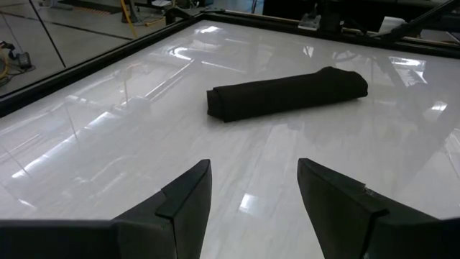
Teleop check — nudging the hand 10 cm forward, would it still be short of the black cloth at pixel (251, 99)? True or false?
True
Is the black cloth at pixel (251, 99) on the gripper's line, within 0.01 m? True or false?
False
